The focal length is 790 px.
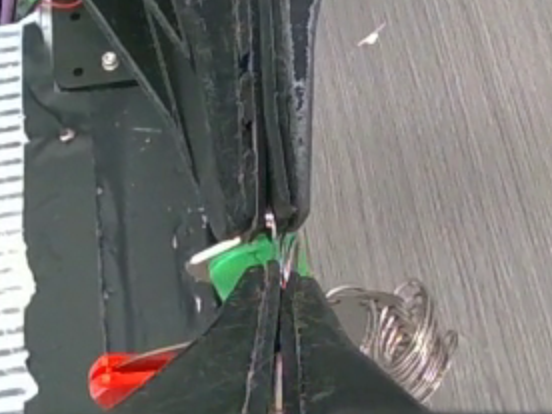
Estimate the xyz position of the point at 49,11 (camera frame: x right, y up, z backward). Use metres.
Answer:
(-0.142, 0.123, -0.490)

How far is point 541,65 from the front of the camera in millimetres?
468

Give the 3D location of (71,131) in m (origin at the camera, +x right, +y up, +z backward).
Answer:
(-0.118, 0.044, -0.455)

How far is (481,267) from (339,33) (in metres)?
0.168

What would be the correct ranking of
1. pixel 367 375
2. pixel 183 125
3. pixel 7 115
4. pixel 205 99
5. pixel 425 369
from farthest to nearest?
1. pixel 7 115
2. pixel 425 369
3. pixel 183 125
4. pixel 205 99
5. pixel 367 375

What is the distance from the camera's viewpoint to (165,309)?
418mm

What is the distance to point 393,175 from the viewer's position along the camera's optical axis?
444 millimetres

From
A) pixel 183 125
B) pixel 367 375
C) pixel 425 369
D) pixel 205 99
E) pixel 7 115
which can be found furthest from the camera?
pixel 7 115

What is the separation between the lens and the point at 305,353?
3.91 inches

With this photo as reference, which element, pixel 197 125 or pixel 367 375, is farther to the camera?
pixel 197 125

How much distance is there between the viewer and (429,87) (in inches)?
18.30

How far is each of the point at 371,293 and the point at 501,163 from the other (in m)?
0.111

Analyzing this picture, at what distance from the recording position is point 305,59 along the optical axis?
146 millimetres

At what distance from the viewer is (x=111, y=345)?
411mm

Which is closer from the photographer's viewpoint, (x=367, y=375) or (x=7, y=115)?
(x=367, y=375)

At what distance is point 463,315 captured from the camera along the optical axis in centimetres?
41.3

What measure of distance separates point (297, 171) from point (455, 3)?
0.370m

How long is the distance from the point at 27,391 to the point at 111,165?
0.131m

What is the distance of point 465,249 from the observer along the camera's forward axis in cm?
42.6

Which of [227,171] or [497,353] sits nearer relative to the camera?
[227,171]

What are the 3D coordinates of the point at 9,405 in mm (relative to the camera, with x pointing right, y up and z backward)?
(-135, -101, -401)

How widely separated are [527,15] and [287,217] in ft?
1.244

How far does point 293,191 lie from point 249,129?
1.6 cm
